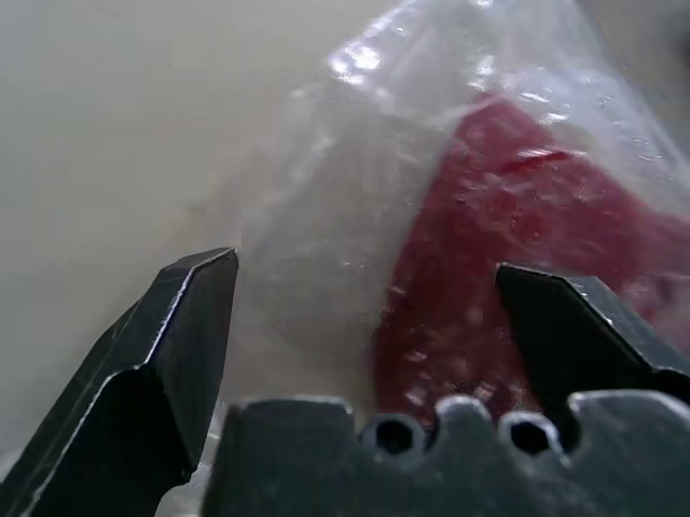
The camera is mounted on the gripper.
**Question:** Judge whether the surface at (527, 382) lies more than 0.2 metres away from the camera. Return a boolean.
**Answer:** false

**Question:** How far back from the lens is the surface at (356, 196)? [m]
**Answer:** about 0.116 metres

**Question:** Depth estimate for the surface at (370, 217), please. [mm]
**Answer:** about 116 millimetres

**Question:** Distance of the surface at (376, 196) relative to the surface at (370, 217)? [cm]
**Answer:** about 0.6 centimetres

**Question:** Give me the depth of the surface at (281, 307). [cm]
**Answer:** about 11.3 centimetres

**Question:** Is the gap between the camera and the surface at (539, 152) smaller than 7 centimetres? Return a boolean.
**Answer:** false

